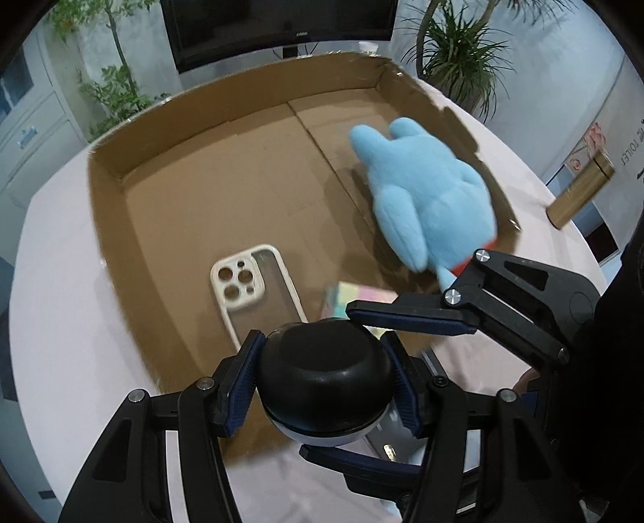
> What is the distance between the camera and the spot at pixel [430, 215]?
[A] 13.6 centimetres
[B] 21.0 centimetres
B
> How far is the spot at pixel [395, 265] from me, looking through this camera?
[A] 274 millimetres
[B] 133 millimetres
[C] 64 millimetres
A
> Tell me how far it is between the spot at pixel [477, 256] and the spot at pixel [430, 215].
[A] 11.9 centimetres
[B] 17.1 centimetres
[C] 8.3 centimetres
A
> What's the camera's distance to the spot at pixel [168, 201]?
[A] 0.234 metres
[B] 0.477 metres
A
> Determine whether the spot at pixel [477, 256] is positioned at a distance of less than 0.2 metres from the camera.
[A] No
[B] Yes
B
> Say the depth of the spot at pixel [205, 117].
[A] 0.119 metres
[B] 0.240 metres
B
